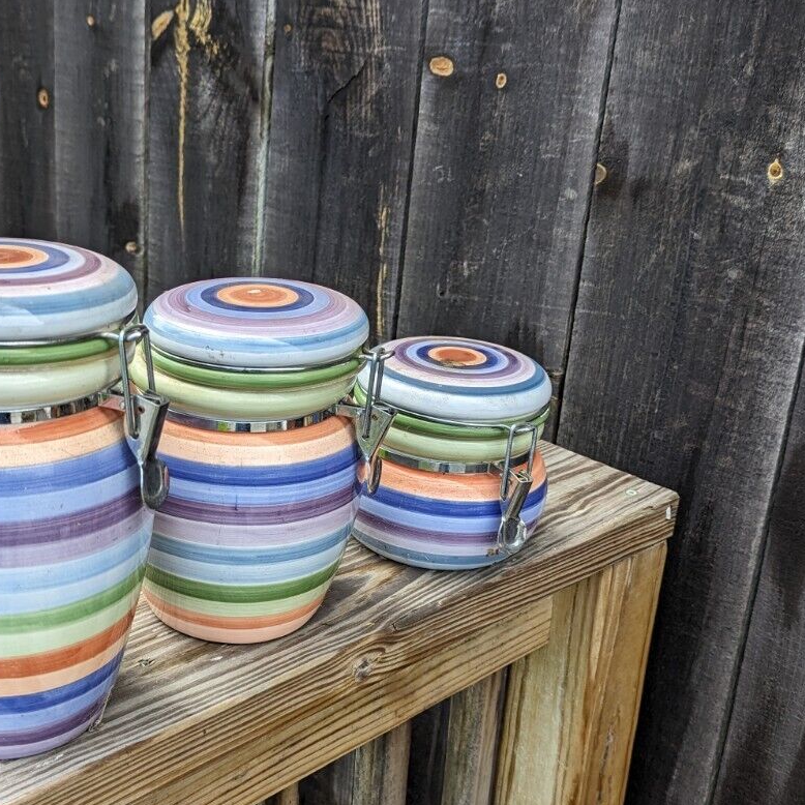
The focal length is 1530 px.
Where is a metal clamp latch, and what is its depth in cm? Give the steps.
Position in the image: (143, 416)
Edges: (129, 324), (156, 509)
Apparent span = √((156 - 129)² + (509 - 324)²) = 187 px
Physical span ≈ 8.1 cm
Depth = focal length · physical span / apparent span = 1530 · 8.1 / 187 = 66.3 cm
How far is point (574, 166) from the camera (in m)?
0.976
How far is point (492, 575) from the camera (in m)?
0.853
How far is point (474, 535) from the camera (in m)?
0.839
